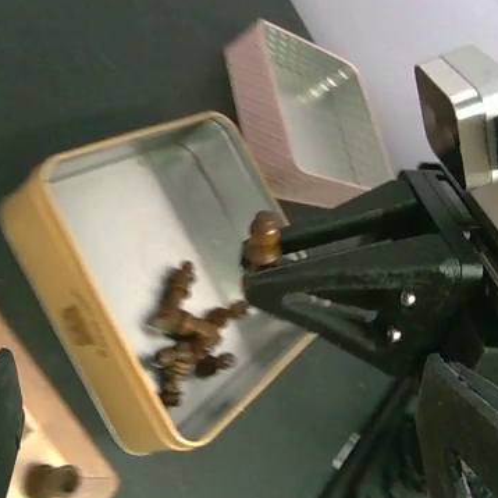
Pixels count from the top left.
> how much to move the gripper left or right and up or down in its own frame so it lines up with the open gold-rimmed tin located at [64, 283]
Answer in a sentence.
You'd move 8.9 centimeters to the left and 10.2 centimeters down.
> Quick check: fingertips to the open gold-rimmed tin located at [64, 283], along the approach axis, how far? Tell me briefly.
Estimated 18.3 centimeters.
